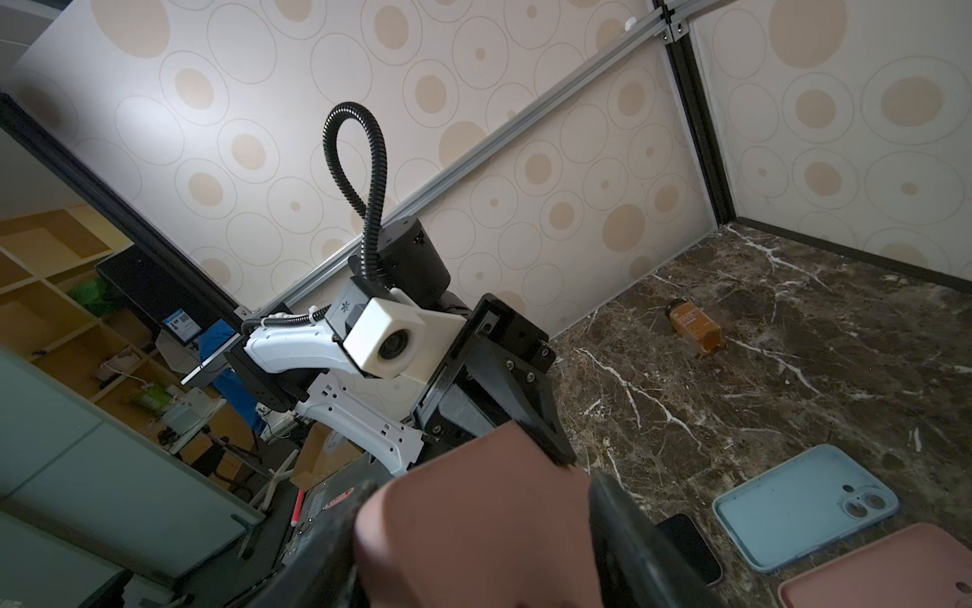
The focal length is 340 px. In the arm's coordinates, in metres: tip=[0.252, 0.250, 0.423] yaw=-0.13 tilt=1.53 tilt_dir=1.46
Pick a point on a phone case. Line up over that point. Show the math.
Phone case: at (868, 585)
Spot straight below the gripper: below the picture
Error right in the picture ≈ 0.155 m
Error up in the picture ≈ 0.086 m
Picture right, in the arm's axes = (cos(yaw), sin(yaw)) = (cos(-0.13), sin(-0.13)) = (0.992, -0.130)
Picture up, in the arm's axes = (-sin(yaw), cos(yaw)) = (0.130, 0.992)
Move = error right * picture right + error up * picture up = 0.155 * (0.992, -0.130) + 0.086 * (0.130, 0.992) = (0.165, 0.065) m
Target = tip + move = (0.252, 0.250) + (0.165, 0.065) = (0.417, 0.315) m
Length of the move = sqrt(0.165^2 + 0.065^2) = 0.177 m
Already lined up (within 0.02 m)? 0.177 >= 0.02, so no
